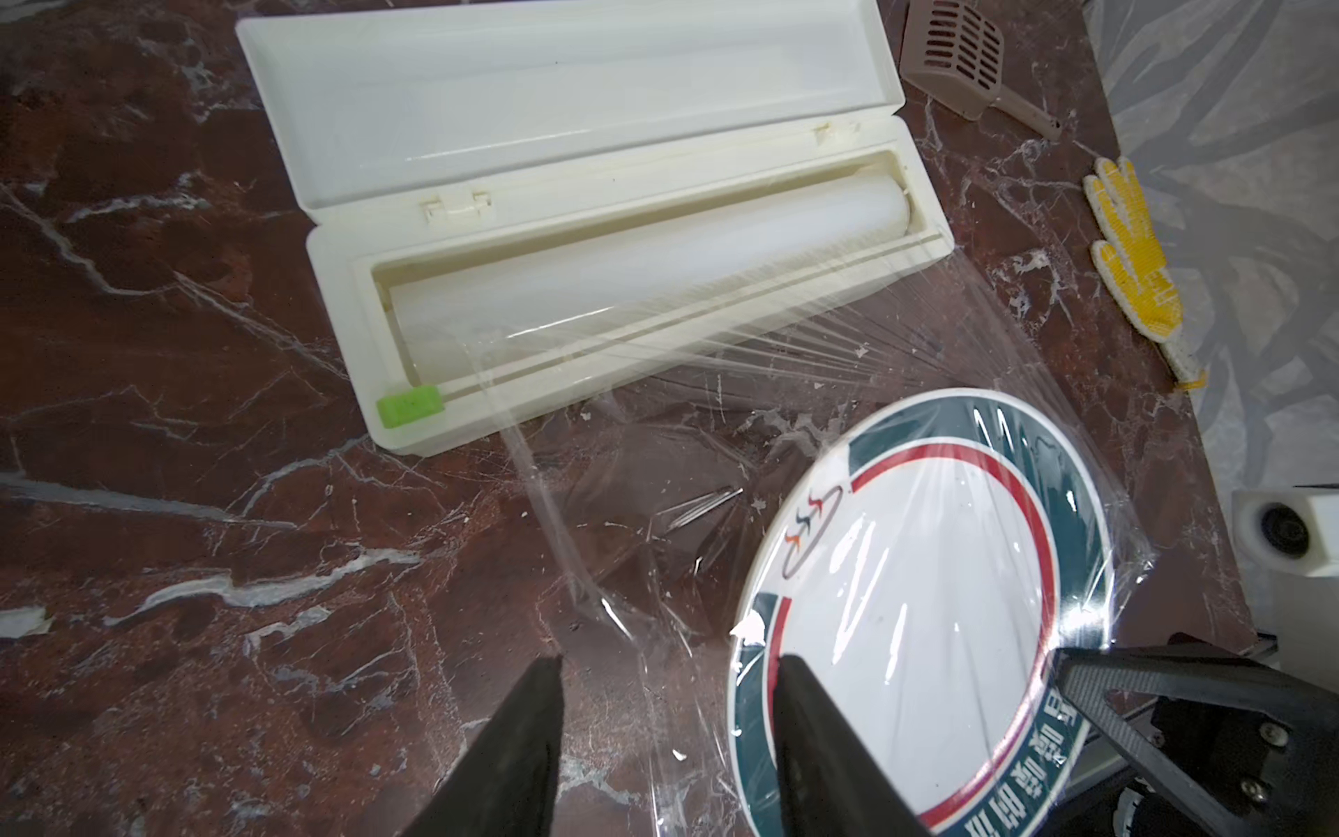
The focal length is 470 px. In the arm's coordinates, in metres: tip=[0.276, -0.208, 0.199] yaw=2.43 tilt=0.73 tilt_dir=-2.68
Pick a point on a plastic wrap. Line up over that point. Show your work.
Plastic wrap: pixel (848, 495)
Where the gripper would land: (559, 575)
Error right in the picture ≈ 0.071 m
Error up in the picture ≈ 0.037 m
Picture right, in the arm's axes = (cos(yaw), sin(yaw)) = (cos(2.43), sin(2.43)) = (-0.757, 0.653)
Picture up, in the arm's axes = (-sin(yaw), cos(yaw)) = (-0.653, -0.757)
Move = error right * picture right + error up * picture up = 0.071 * (-0.757, 0.653) + 0.037 * (-0.653, -0.757) = (-0.078, 0.018) m
Target = tip + move = (0.276, -0.208) + (-0.078, 0.018) = (0.198, -0.190) m
Length of the move = sqrt((-0.078)^2 + 0.018^2) = 0.080 m
Lined up already (within 0.02 m)? 0.080 >= 0.02, so no
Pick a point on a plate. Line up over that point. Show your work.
Plate: pixel (932, 568)
Where the gripper would land: (559, 575)
Error right in the picture ≈ 0.117 m
Error up in the picture ≈ 0.013 m
Picture right, in the arm's axes = (cos(yaw), sin(yaw)) = (cos(2.43), sin(2.43)) = (-0.757, 0.653)
Picture up, in the arm's axes = (-sin(yaw), cos(yaw)) = (-0.653, -0.757)
Move = error right * picture right + error up * picture up = 0.117 * (-0.757, 0.653) + 0.013 * (-0.653, -0.757) = (-0.097, 0.067) m
Target = tip + move = (0.276, -0.208) + (-0.097, 0.067) = (0.179, -0.141) m
Length of the move = sqrt((-0.097)^2 + 0.067^2) = 0.118 m
Lined up already (within 0.02 m)? 0.118 >= 0.02, so no
